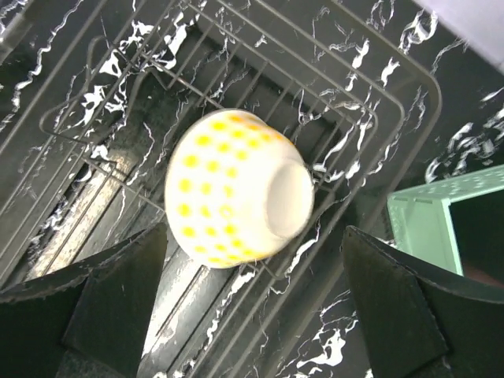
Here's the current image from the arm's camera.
> what depth is the green organiser seen at (419, 209) at
(in centimetres)
around 27.1 cm
> Please report the left/right offset of the green organiser seen at (419, 209) from the gripper. (in centimetres)
right 14.8 cm
> How far left/right must the TCP travel to sit in line with the yellow-dotted bowl seen at (239, 189), in centimetres?
left 0.8 cm
